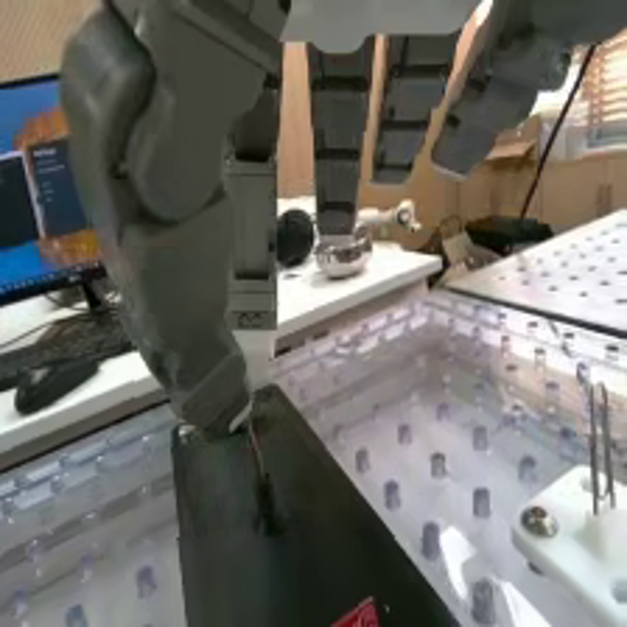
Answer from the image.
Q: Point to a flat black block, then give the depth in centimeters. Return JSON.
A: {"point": [314, 552], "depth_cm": 13.3}
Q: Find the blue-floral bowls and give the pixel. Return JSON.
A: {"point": null}
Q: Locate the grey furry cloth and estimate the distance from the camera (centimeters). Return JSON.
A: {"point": null, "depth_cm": null}
